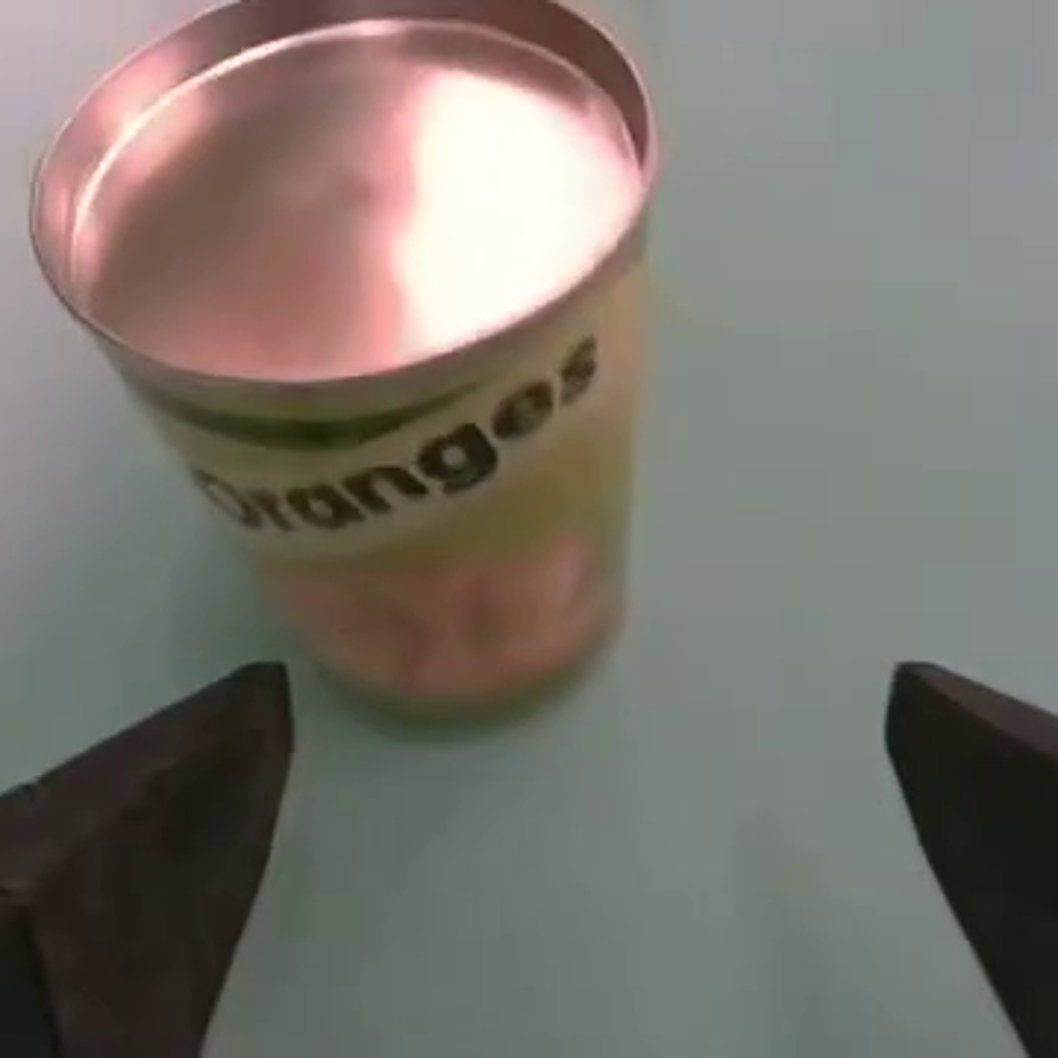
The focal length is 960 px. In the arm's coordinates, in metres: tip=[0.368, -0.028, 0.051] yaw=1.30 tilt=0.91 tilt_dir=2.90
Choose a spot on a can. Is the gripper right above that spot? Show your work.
Can: pixel (339, 216)
Where the gripper would land: (584, 845)
Gap right in the image ≈ -0.028 m
Gap up in the image ≈ 0.047 m
Image right, in the arm's axes = (cos(yaw), sin(yaw)) = (cos(1.30), sin(1.30)) = (0.267, 0.964)
Image up, in the arm's axes = (-sin(yaw), cos(yaw)) = (-0.964, 0.267)
Move = gap right * image right + gap up * image up = -0.028 * (0.267, 0.964) + 0.047 * (-0.964, 0.267) = (-0.053, -0.014) m
Target = tip + move = (0.368, -0.028) + (-0.053, -0.014) = (0.315, -0.042) m
Length of the move = sqrt((-0.053)^2 + (-0.014)^2) = 0.055 m
Lined up (within 0.02 m)? 0.055 >= 0.02, so no
